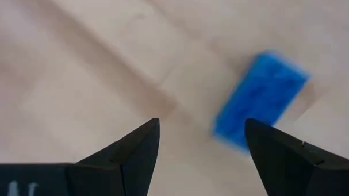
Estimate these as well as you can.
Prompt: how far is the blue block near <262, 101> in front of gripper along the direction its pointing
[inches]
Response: 0.5 inches

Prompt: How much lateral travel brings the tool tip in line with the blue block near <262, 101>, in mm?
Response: 38 millimeters right

